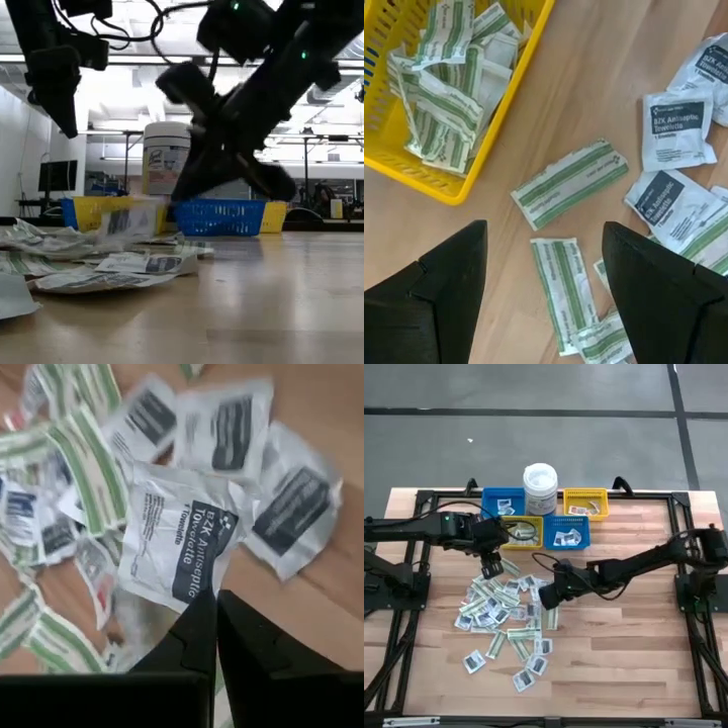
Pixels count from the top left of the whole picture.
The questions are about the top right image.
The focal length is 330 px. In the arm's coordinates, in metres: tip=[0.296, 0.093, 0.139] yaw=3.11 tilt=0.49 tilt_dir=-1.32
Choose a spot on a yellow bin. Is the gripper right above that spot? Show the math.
Yellow bin: pixel (437, 92)
Going straight down, the gripper lands at: (559, 231)
Error right in the image ≈ -0.076 m
Error up in the image ≈ 0.090 m
Image right, in the arm's axes = (cos(yaw), sin(yaw)) = (cos(3.11), sin(3.11)) = (-1.000, 0.032)
Image up, in the arm's axes = (-sin(yaw), cos(yaw)) = (-0.032, -1.000)
Move = error right * image right + error up * image up = -0.076 * (-1.000, 0.032) + 0.090 * (-0.032, -1.000) = (0.073, -0.092) m
Target = tip + move = (0.296, 0.093) + (0.073, -0.092) = (0.369, 0.001) m
Distance to move = sqrt(0.073^2 + (-0.092)^2) = 0.117 m
Lined up (within 0.02 m)? 0.117 >= 0.02, so no
